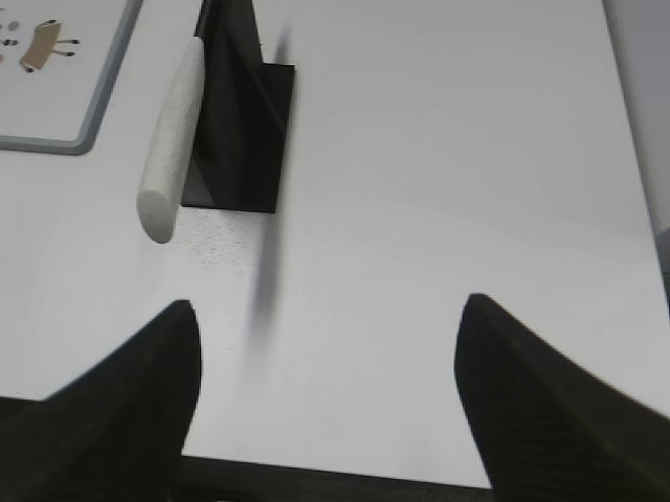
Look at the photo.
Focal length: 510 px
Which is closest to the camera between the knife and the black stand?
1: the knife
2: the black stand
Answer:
1
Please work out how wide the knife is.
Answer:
21mm.
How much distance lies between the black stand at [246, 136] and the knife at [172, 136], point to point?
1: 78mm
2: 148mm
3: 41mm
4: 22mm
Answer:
2
